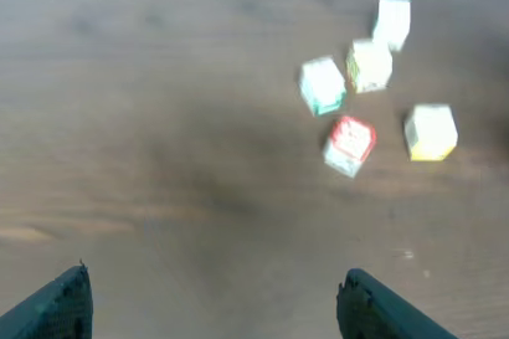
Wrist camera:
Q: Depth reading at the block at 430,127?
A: ~34.6 centimetres.
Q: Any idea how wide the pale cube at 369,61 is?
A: ~4.2 centimetres.
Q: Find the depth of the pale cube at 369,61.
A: ~38.0 centimetres.
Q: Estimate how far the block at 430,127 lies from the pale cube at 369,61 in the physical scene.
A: ~8.2 centimetres.
